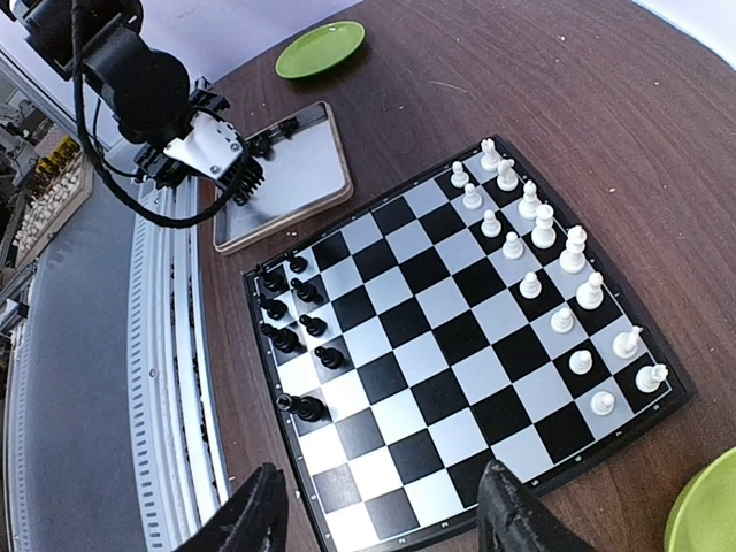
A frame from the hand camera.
distance from the spot at pixel (515, 317) to the spot at pixel (610, 188)? [cm] Leave out the unit.
Answer: 15.5
Estimate the camera's range to the spot at pixel (610, 188). [cm] Leave out the unit.
Answer: 29.6
Given the spot at pixel (165, 68) and the spot at pixel (64, 485), return the one farther from the camera.
Answer: spot at pixel (64, 485)
How far is the spot at pixel (245, 201) from where the picture was taken? [cm] Leave out the unit.
Answer: 44.1
what is distance of the spot at pixel (551, 345) to the camera
[cm] Leave out the unit.
Answer: 24.6
The spot at pixel (64, 485) and the spot at pixel (165, 68): distance? [cm] Leave out the unit.
Answer: 52.3
Estimate depth: the spot at pixel (515, 317). [cm] Leave out the unit.
Answer: 26.4
Find the depth of the spot at pixel (575, 361). [cm] Leave out the unit.
Answer: 23.1
